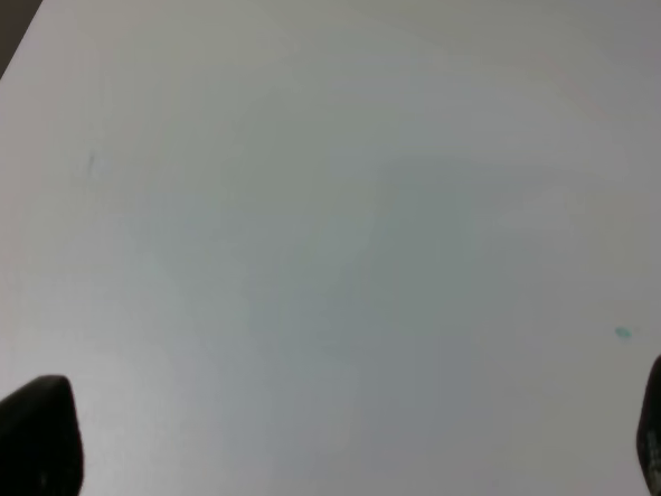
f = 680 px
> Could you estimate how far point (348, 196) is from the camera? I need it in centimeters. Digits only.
43.1
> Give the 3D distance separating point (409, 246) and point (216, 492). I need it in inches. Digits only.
7.0
